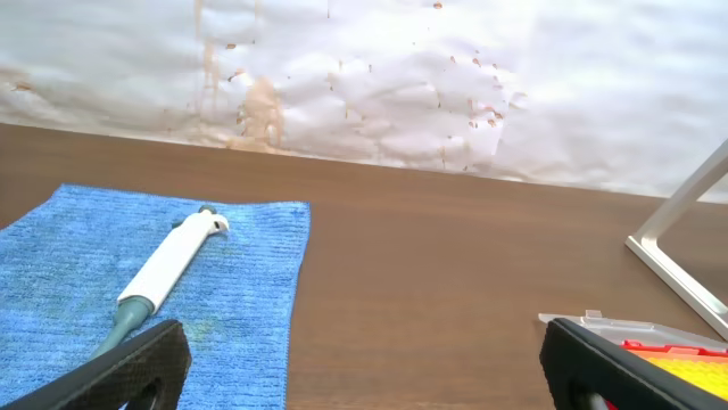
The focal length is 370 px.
(1) Which of the spot at (524, 269) or the spot at (396, 79) is the shorter distance from the camera?
Options: the spot at (396, 79) | the spot at (524, 269)
Solution: the spot at (524, 269)
(2) Which of the spot at (573, 275) or the spot at (331, 150) is the shorter distance from the camera?
Options: the spot at (331, 150) | the spot at (573, 275)
Solution: the spot at (573, 275)
(3) Which of the spot at (675, 290) or the spot at (30, 329) is the shorter distance from the camera?
Options: the spot at (30, 329) | the spot at (675, 290)
Solution: the spot at (30, 329)
(4) what is distance between the spot at (524, 269) and the spot at (30, 329)
Options: 0.46 m | 0.20 m | 0.30 m
Solution: 0.46 m
